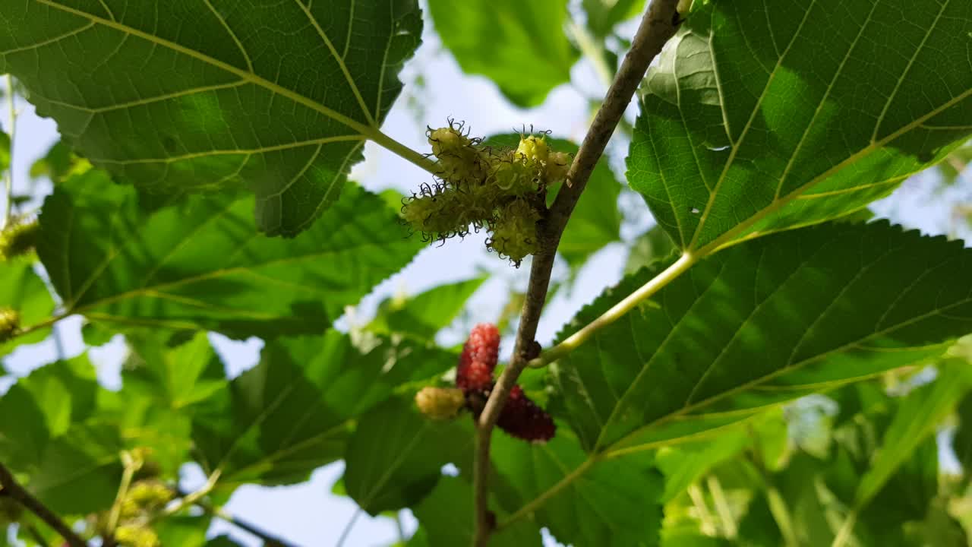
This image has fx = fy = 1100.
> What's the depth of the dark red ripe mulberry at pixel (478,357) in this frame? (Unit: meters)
It's 0.301 meters away.
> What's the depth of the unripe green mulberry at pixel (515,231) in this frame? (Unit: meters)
It's 0.228 meters away.
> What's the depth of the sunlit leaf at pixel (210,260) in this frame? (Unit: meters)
It's 0.340 meters away.
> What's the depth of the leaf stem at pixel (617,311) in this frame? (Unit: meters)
It's 0.253 meters away.
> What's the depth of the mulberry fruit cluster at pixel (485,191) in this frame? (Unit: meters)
It's 0.235 meters away.
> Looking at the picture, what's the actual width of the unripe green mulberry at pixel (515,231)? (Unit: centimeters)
The unripe green mulberry at pixel (515,231): about 1.3 centimeters.
